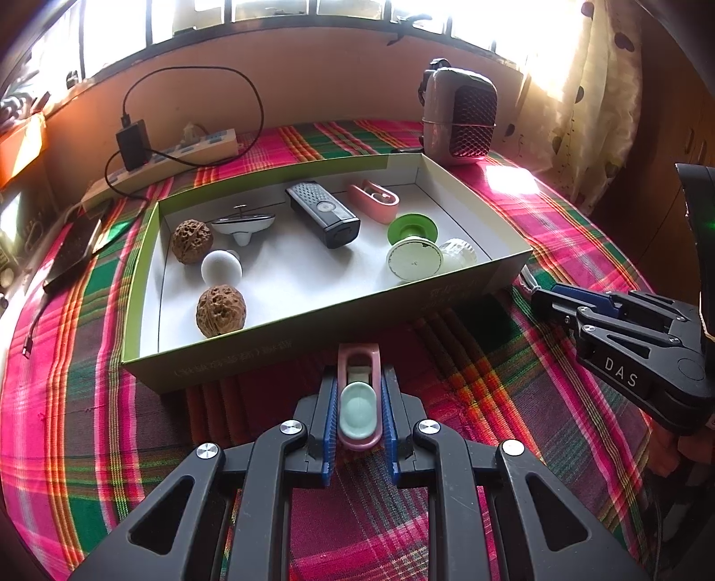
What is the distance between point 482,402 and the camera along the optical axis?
0.125 m

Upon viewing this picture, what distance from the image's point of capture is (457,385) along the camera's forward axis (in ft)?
0.430

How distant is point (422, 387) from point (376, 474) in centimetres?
4.8

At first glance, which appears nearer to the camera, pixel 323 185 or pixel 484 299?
pixel 484 299

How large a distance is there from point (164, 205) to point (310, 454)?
20.9cm

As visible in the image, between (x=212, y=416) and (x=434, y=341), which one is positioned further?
(x=434, y=341)

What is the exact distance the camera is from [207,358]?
0.105 meters

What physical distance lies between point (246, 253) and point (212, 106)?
0.364 m

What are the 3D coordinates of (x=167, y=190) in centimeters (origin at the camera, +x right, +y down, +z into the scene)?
(-23.0, -13.8, 25.4)

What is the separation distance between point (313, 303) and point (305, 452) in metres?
0.097

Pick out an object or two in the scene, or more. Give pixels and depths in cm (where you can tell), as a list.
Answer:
- green-and-white round gadget (414, 250): 15.1 cm
- pink clip (373, 200): 20.0 cm
- power strip (180, 153): 27.1 cm
- clear ribbed cap (458, 253)
- box (452, 295): 14.8 cm
- white knob (221, 267): 14.3 cm

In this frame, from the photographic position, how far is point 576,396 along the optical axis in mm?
125

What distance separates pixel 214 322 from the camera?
0.395ft

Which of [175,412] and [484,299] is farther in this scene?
[484,299]

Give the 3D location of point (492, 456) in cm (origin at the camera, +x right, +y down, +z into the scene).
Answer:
(4.0, 4.6, 6.5)

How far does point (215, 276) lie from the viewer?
143 millimetres

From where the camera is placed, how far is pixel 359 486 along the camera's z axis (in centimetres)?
9.9

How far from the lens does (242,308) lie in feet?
0.429
